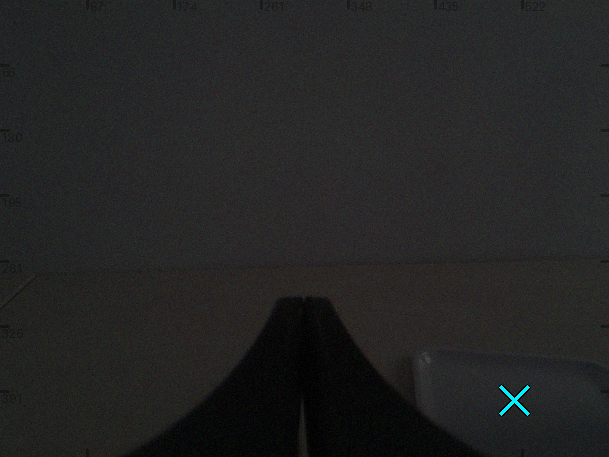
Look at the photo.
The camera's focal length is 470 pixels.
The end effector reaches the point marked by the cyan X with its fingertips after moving 192 mm to the right, 246 mm down and 244 mm forward.
